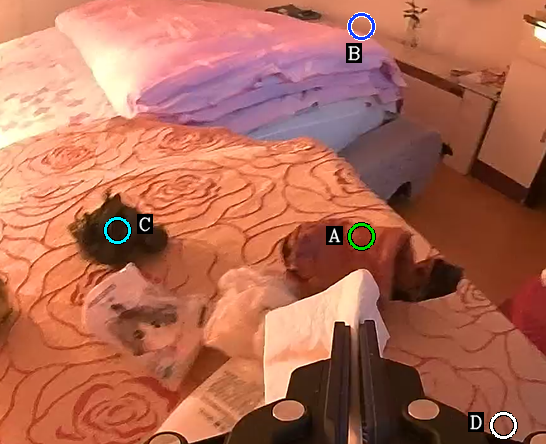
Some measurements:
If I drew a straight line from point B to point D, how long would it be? 99.5 inches.
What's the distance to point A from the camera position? 8.8 inches.
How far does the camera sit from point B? 88.7 inches.
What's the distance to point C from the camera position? 9.9 inches.
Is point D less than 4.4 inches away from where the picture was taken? No.
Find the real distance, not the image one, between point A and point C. 6.3 inches.
